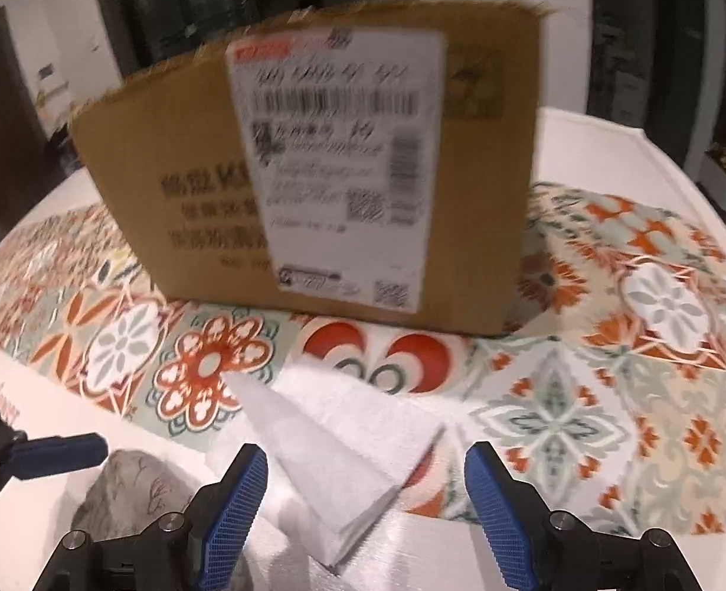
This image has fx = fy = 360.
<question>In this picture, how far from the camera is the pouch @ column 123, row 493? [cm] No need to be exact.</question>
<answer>12 cm from the camera.</answer>
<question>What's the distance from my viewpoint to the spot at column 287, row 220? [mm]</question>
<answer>It's 156 mm away.</answer>
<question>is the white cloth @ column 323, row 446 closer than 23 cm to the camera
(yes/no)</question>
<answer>yes</answer>
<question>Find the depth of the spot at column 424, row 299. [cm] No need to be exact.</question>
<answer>The camera is 17 cm from the spot at column 424, row 299.</answer>
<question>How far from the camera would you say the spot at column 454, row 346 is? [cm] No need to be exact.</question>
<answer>Roughly 18 cm.</answer>
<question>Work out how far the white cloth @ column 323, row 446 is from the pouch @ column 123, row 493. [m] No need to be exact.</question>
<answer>Approximately 0.10 m.</answer>
